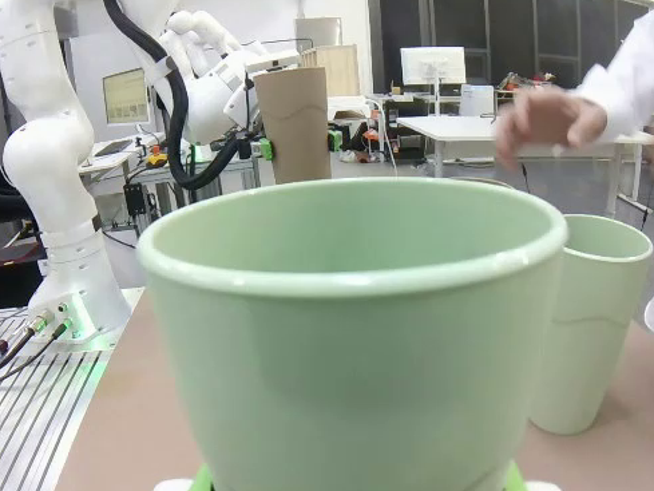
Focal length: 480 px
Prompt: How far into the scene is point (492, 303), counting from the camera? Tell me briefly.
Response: Point (492, 303) lies at roughly 0.06 meters from the camera.

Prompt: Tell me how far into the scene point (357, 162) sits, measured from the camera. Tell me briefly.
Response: The distance from the camera to point (357, 162) is 5.77 meters.

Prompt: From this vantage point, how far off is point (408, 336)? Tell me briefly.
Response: From the lens, point (408, 336) is about 0.06 meters away.

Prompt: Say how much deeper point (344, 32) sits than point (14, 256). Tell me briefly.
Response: The difference in camera distance, point (344, 32) minus point (14, 256), is 3.21 meters.

